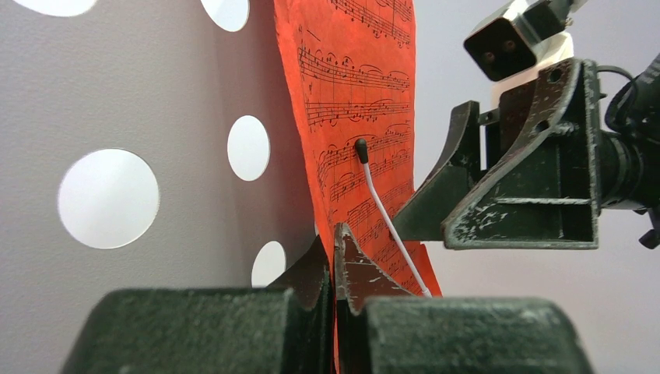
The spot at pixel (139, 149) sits 73 mm from the camera.
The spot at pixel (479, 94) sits 589 mm from the camera.
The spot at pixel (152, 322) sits 32 mm from the camera.
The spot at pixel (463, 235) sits 163 mm from the camera.
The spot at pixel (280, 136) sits 118 mm from the camera.
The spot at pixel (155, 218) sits 77 mm from the camera.
